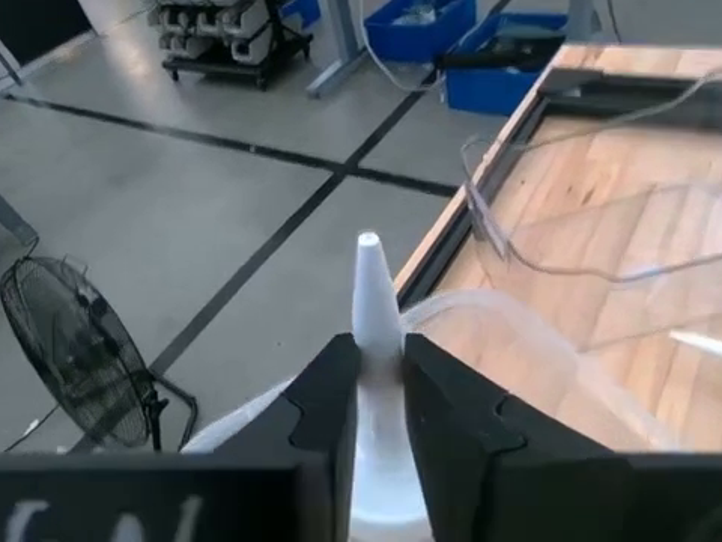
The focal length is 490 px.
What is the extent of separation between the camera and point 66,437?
140.4 cm

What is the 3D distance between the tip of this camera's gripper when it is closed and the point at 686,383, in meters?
0.326

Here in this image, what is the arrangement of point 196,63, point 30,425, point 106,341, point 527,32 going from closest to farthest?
point 106,341
point 30,425
point 527,32
point 196,63

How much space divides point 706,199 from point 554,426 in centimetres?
49.3

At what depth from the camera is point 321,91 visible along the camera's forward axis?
101.74 inches

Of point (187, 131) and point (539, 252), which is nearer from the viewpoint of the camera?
point (539, 252)

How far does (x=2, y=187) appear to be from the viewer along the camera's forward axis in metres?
2.607

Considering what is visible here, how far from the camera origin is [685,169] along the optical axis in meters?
0.490

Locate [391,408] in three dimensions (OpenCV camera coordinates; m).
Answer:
(0.007, 0.031, 0.111)

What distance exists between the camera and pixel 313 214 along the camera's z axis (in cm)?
192.7

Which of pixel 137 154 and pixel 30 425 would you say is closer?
pixel 30 425

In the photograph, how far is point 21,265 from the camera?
1097 mm

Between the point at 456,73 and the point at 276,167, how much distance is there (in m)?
0.891

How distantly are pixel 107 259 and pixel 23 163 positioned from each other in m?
1.353

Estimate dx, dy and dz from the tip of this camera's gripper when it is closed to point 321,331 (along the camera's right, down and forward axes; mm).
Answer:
(-132, 171, 1415)

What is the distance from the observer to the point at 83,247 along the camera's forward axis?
2.069 meters

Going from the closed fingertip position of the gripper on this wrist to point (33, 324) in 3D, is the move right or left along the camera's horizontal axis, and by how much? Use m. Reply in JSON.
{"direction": "left", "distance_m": 0.806}

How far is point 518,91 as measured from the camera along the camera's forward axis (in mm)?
2020

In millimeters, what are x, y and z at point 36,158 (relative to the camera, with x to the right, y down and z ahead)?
(-1920, -664, 2772)

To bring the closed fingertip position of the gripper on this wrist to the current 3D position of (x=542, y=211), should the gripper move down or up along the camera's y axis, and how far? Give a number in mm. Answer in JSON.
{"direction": "up", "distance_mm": 79}

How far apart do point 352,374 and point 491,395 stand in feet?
0.078

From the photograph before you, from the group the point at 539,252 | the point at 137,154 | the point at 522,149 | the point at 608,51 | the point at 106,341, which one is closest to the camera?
the point at 539,252

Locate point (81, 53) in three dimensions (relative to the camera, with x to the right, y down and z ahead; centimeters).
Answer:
(-233.6, -181.8, 394.0)

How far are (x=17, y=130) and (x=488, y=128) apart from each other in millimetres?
3030

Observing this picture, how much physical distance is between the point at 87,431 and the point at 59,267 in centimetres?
46.1

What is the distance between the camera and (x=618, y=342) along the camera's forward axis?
375mm

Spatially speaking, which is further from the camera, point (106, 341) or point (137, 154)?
point (137, 154)
